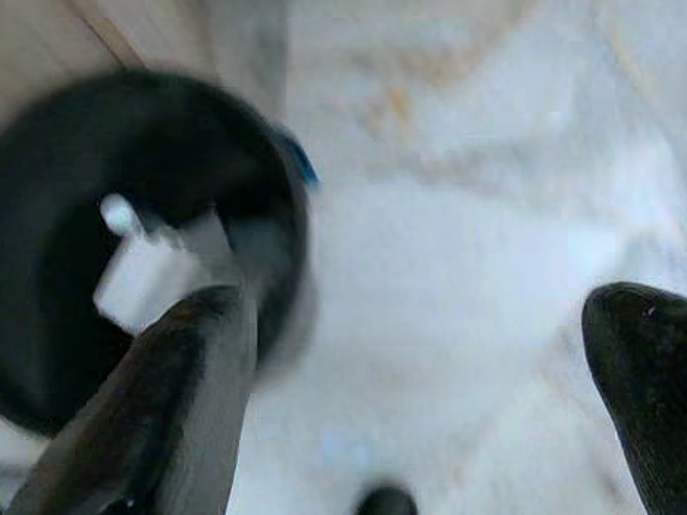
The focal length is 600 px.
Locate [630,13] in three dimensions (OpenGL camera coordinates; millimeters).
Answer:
(345, 293, -727)

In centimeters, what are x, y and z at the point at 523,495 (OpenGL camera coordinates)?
(19.3, -25.6, -63.9)

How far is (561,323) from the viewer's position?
67.1cm

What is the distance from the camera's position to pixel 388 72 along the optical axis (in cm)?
73.9

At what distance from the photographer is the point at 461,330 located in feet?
2.217

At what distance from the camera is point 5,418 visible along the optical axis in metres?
0.401

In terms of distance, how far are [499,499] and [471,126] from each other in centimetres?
42.5

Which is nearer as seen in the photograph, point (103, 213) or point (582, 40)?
point (103, 213)

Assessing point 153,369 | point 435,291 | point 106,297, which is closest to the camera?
point 153,369

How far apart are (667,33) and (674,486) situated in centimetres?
78.7

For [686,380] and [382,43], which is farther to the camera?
[382,43]

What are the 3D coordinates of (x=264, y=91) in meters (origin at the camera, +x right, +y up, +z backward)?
(-0.101, 0.210, -0.757)

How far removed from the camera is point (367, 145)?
2.371 feet

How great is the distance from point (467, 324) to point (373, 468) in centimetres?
19.1

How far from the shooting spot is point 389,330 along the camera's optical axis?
2.234 ft

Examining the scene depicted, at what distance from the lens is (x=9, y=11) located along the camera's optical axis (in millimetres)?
421

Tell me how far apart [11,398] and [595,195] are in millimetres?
620

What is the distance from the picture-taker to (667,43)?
718mm

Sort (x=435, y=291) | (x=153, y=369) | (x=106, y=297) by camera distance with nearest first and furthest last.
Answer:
(x=153, y=369) → (x=106, y=297) → (x=435, y=291)

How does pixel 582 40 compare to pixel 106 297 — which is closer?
pixel 106 297

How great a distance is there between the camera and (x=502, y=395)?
25.94 inches

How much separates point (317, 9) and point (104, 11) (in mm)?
380

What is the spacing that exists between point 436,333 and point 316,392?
0.499 ft
